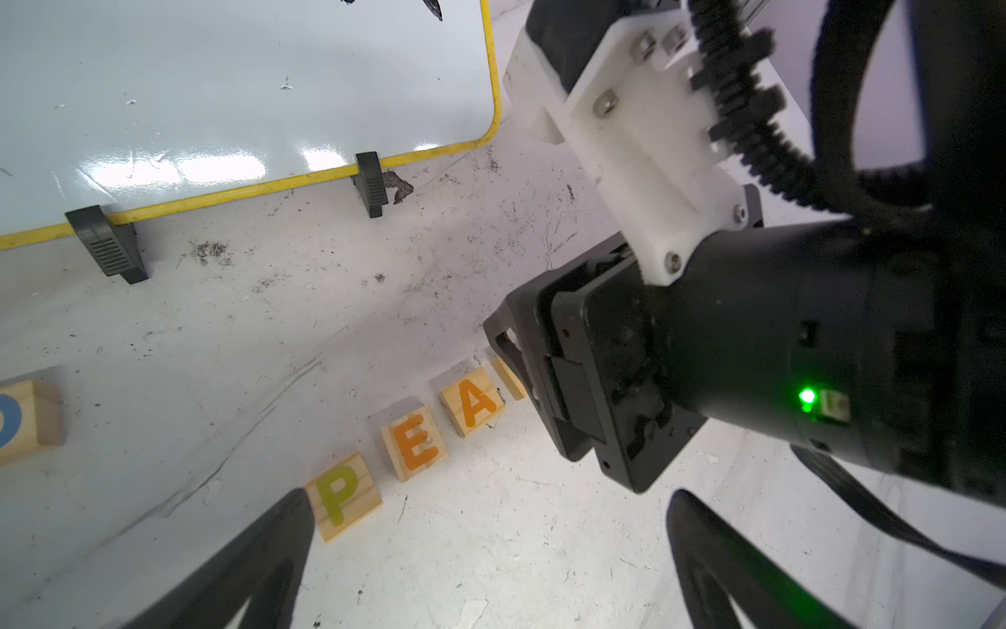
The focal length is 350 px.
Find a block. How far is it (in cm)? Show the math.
Pixel: (343, 494)
Edges: (325, 472), (358, 521)
Size in the image = sqrt((358 - 325)**2 + (521 - 472)**2) = 59 px
Physical size ~ 2.9 cm
Depth = focal length * physical size / size in the image = 350 * 2.9 / 59 = 17.2 cm
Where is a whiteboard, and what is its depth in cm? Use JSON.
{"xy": [165, 103], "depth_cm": 18.2}
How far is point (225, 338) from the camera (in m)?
0.202
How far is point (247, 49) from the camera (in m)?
0.190
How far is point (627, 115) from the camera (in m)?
0.109
